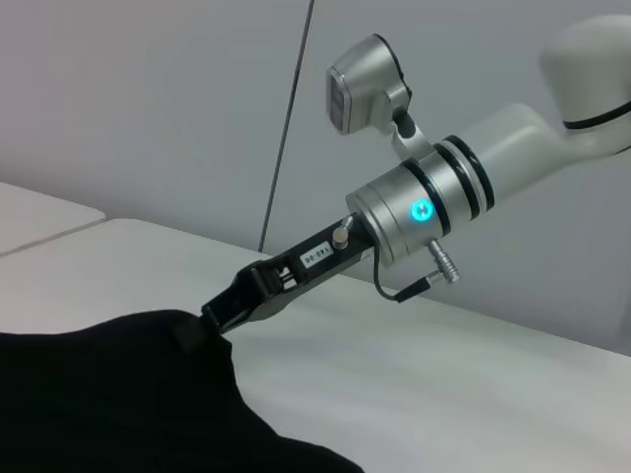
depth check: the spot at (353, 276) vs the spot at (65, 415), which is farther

The spot at (353, 276).

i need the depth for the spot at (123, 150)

Roughly 883 mm.

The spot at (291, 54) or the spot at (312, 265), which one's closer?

I'd say the spot at (312, 265).

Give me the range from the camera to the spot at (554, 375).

679 mm, roughly.

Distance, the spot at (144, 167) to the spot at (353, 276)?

My estimate is 263 mm.

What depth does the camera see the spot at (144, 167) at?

I'd say 883 mm.

